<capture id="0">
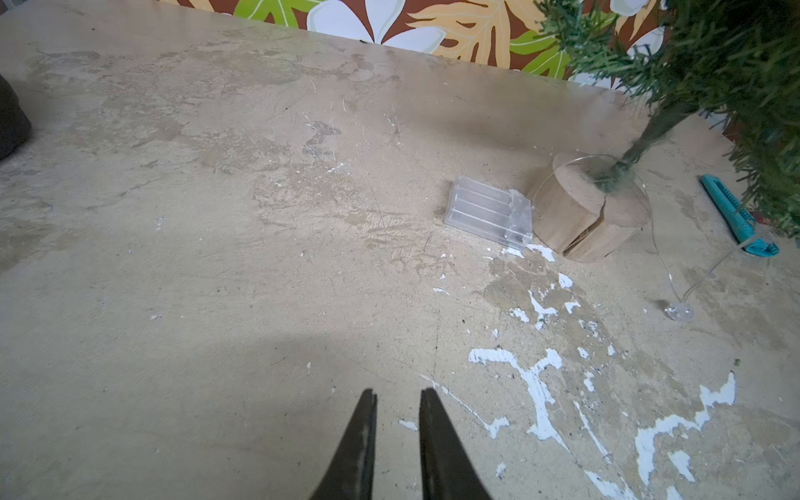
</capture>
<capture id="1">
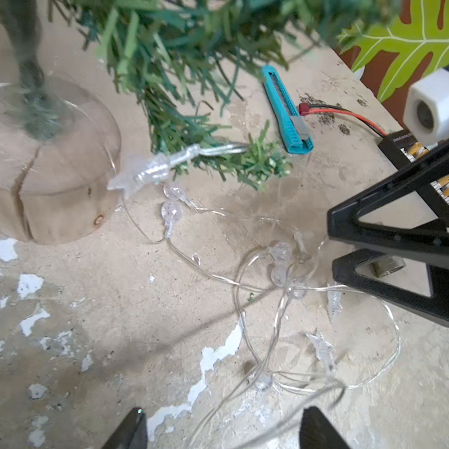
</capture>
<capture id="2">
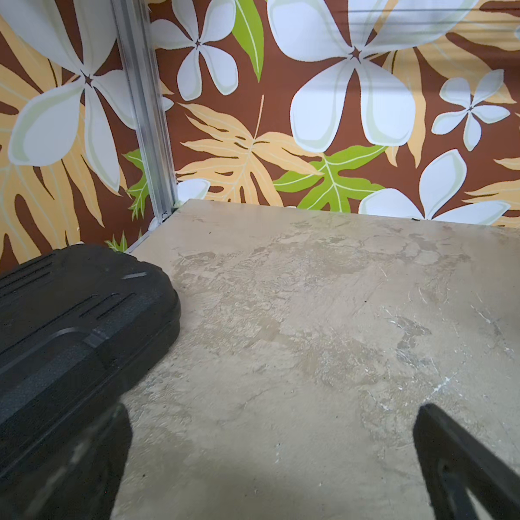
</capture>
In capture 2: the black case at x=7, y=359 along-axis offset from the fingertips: 6.7 centimeters
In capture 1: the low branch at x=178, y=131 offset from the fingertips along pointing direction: 7.1 centimeters
